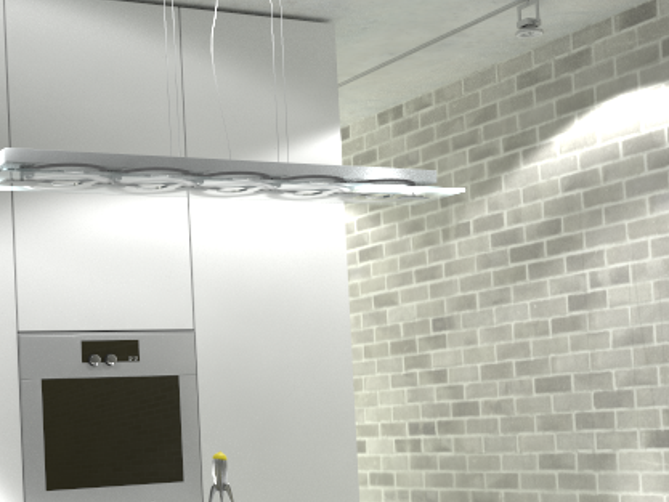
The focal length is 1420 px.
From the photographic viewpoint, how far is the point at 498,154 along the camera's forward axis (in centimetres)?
680

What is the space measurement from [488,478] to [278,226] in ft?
6.20

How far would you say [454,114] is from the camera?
7.12 m

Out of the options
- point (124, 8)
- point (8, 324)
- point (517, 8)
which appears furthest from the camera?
point (517, 8)

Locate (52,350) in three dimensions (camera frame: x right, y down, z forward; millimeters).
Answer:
(-1029, 362, 5148)

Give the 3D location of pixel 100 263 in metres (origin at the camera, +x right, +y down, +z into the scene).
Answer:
(-0.87, 0.05, 5.29)

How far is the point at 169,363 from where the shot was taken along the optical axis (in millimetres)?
5373

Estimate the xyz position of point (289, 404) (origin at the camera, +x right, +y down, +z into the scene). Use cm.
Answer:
(-18, 61, 562)

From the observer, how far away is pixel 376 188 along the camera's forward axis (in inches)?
172

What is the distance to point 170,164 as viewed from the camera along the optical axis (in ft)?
13.5

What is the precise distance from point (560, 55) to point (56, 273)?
8.35 feet

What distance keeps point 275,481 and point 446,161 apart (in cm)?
226

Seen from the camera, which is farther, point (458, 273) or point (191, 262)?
point (458, 273)

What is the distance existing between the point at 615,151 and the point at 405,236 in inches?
64.6

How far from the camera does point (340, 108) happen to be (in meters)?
7.60

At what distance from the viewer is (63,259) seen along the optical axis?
17.1 feet

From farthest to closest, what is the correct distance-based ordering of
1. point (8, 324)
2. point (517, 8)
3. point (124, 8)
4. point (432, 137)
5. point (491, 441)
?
point (432, 137)
point (491, 441)
point (517, 8)
point (124, 8)
point (8, 324)

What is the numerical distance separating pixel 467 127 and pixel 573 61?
81 cm

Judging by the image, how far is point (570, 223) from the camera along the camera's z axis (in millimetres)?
6336

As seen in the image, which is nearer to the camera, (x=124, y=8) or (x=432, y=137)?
(x=124, y=8)

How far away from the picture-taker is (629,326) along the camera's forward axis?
5.99m

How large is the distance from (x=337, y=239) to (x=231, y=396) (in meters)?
0.81

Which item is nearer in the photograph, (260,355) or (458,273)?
(260,355)
